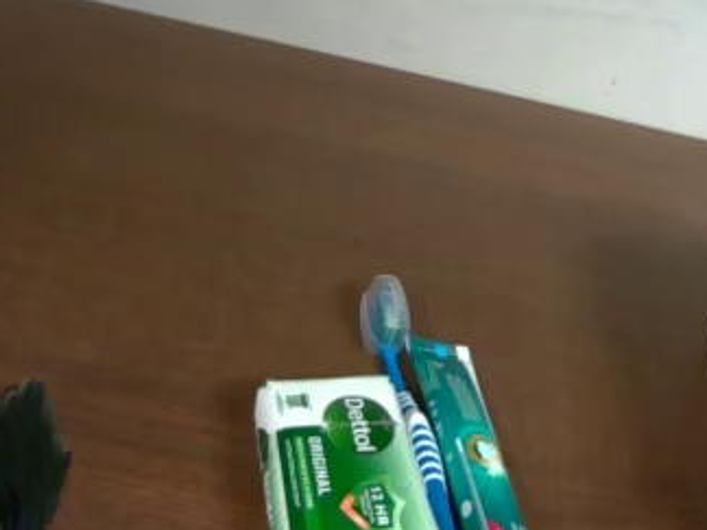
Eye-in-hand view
Prompt: Vertical offset of the teal toothpaste tube @ (x=481, y=487) w.r.t. gripper axis, tool frame.
Response: 15.1 cm down

Prompt: Could you estimate how far the blue toothbrush is from the fingertips of the gripper?
Response: 23.8 cm

Prompt: What depth would a depth sensor at the camera report for the teal toothpaste tube @ (x=481, y=487)?
Response: 26.3 cm

